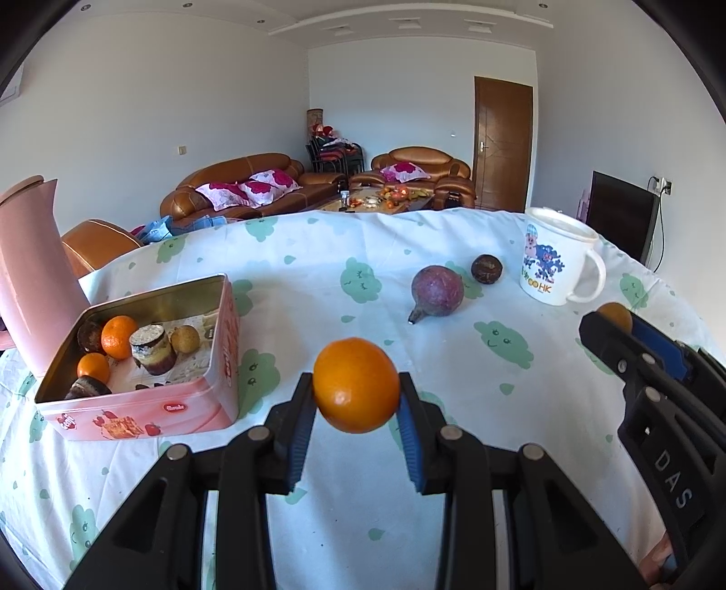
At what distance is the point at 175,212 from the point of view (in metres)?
1.947

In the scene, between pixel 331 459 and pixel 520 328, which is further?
pixel 520 328

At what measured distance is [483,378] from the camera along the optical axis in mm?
195

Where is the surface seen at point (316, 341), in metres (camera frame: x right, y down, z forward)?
(-0.034, 0.027, 0.239)

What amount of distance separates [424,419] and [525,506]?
0.147ft

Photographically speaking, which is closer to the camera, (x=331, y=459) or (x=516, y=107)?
(x=331, y=459)

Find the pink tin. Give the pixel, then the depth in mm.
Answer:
(136, 411), 134 mm

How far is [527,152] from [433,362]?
442.7 cm

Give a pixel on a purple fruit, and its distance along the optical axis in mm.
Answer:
(437, 292), 235 mm

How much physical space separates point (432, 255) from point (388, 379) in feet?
0.866

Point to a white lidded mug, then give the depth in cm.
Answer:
(556, 263), 24.5 cm

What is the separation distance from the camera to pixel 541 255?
0.842ft

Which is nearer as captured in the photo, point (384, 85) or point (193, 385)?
point (193, 385)

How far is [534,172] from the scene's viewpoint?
3119 millimetres

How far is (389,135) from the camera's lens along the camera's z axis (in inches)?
141.75

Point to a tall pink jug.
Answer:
(32,267)

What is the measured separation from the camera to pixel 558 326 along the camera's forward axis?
242mm

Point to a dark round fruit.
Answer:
(487, 268)

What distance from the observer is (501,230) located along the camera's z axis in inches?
13.72

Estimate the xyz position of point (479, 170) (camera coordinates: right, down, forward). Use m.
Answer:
(1.866, -2.086, 3.482)

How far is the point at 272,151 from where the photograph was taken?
3238 mm

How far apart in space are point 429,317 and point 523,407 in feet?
0.411
